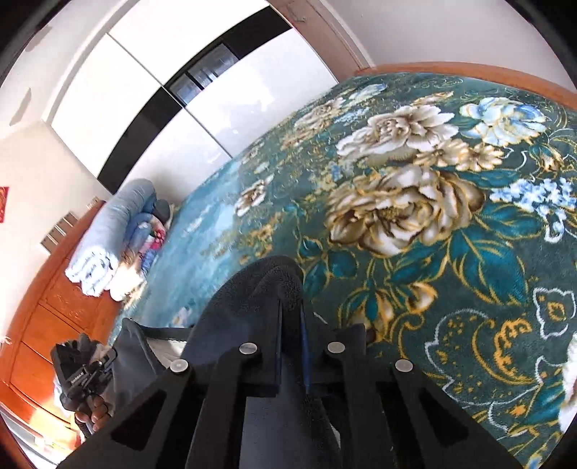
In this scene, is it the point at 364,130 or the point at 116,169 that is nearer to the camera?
the point at 364,130

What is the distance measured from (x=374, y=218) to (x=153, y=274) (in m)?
1.03

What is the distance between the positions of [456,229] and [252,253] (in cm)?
35.5

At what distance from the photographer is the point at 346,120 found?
0.58 metres

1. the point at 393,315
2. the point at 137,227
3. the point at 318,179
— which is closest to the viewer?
the point at 393,315

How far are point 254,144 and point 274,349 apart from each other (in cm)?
135.9

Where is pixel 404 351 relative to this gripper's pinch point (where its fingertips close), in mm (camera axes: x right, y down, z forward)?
(100, 54, 28)

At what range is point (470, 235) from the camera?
6.80 inches

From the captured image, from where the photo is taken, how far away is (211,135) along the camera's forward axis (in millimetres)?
1493

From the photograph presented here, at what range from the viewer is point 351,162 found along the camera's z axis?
41.1cm

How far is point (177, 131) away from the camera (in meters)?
1.42

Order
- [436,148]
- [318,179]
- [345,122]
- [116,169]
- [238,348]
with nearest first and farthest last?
[238,348] → [436,148] → [318,179] → [345,122] → [116,169]

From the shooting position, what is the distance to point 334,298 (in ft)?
0.81

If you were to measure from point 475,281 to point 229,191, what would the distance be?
0.86 m

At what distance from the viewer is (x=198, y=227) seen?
83.8cm

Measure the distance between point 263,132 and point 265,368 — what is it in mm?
1746

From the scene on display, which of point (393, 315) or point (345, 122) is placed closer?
point (393, 315)

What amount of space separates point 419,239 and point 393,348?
12.3 centimetres

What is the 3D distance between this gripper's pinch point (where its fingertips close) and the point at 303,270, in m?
0.18

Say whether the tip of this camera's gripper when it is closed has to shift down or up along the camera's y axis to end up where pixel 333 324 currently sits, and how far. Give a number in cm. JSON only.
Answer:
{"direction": "down", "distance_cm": 4.7}

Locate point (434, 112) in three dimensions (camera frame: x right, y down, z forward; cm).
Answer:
(31.3, -28.8, 32.8)

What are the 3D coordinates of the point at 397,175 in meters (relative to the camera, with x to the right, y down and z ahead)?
(0.171, -0.113, 0.302)

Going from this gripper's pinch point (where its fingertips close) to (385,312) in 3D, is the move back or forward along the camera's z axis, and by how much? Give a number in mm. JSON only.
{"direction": "forward", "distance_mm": 65}

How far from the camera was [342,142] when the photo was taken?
1.626 ft

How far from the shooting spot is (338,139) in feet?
1.69

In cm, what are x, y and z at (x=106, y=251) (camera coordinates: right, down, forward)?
(-85.5, 1.8, 78.4)

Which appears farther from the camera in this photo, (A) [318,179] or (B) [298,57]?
(B) [298,57]
